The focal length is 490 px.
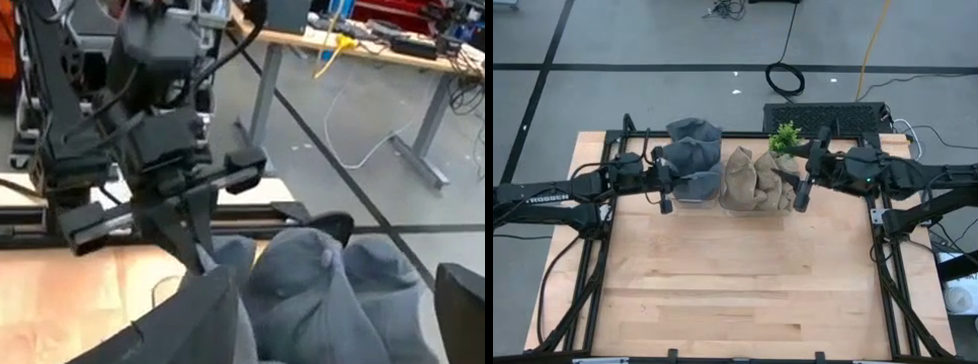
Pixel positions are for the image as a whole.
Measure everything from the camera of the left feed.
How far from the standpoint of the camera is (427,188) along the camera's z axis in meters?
2.932

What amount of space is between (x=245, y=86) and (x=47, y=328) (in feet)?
10.662

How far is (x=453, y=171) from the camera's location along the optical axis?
10.576 ft

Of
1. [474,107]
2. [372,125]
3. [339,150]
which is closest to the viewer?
[339,150]

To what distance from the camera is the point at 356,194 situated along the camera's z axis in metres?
2.687

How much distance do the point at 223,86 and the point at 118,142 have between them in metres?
3.264

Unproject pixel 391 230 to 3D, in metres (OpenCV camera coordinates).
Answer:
(0.783, 0.253, 2.444)

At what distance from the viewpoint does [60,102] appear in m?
0.604

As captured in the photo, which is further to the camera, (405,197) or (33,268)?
(405,197)

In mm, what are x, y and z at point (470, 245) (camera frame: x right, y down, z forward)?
(1227, 339, 2459)

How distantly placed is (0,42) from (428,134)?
2.499m

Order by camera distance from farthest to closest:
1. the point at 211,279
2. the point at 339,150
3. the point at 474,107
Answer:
1. the point at 474,107
2. the point at 339,150
3. the point at 211,279

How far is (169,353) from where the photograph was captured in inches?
2.58

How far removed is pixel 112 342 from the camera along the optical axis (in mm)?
70

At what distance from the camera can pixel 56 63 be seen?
600 mm

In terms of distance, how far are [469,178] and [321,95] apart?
1397mm

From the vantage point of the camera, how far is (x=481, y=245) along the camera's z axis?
8.126 ft

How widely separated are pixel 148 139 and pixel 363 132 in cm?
327.6

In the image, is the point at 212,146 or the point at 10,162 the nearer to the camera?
the point at 10,162

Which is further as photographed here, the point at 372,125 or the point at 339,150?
the point at 372,125

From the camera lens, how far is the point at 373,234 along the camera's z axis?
2382mm

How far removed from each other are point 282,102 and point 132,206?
132.97 inches

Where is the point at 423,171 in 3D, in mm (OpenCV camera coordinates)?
(1195, -75, 3078)
